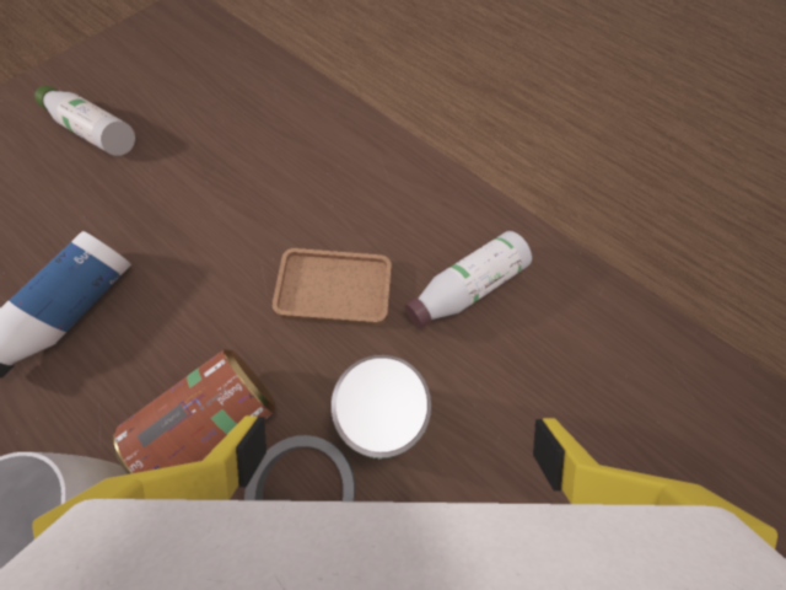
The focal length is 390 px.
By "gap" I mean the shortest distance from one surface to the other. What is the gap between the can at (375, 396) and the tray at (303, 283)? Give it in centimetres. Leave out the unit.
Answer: 6
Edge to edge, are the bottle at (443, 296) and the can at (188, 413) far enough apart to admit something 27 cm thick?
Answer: No
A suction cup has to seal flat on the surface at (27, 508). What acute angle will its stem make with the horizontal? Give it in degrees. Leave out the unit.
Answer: 5
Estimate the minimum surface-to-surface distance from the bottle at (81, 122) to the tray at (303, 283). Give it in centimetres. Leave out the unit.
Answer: 27
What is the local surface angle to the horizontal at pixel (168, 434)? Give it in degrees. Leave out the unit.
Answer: 12
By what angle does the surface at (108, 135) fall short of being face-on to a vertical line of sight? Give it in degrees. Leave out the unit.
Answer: 89
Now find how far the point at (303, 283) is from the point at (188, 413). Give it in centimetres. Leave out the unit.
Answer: 18
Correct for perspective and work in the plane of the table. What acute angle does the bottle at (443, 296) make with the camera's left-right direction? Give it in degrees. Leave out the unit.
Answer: 35
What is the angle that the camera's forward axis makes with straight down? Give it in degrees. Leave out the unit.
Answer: 23
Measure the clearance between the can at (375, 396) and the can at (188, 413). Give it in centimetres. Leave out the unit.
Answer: 6
